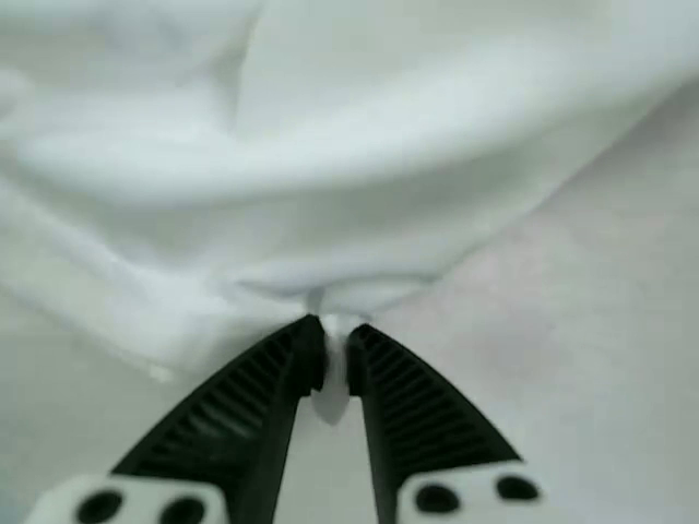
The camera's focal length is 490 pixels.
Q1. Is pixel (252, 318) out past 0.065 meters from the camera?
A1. Yes.

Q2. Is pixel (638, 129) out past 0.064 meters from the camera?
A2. Yes.

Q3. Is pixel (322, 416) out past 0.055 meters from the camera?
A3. Yes.

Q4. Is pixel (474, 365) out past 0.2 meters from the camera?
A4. No.

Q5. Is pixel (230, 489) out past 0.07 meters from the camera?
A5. Yes.

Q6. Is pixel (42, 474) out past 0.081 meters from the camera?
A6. Yes.

